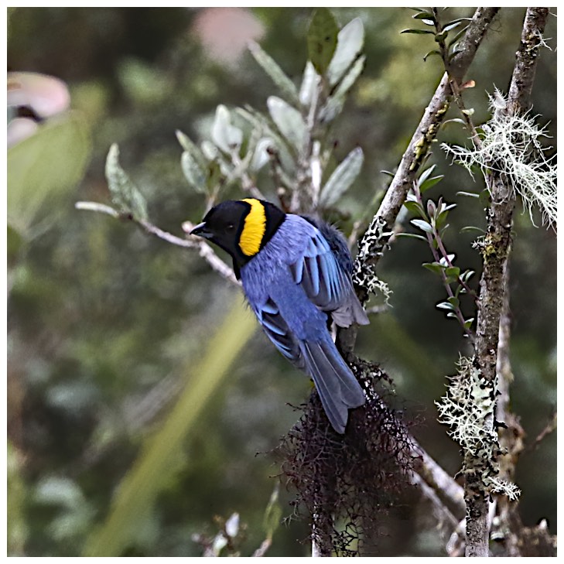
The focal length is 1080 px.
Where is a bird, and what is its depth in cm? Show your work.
Pixel: (295, 290)
Edges: (244, 199), (357, 406)
Size in the image = √((357 − 244)² + (406 − 199)²) = 236 px
Actual size ≈ 16.9 cm
Distance = focal length × actual size / size in the image = 1080 × 16.9 / 236 = 77.3 cm
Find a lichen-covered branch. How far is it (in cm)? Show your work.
Pixel: (494, 298)
Edges: (467, 553), (533, 8)
Size in the image = √((533 − 467)² + (553 − 8)²) = 549 px
Actual size ≈ 36.7 cm
Distance = focal length × actual size / size in the image = 1080 × 36.7 / 549 = 72.2 cm
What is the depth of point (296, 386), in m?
1.054
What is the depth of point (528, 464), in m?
0.922
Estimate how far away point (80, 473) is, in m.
1.052
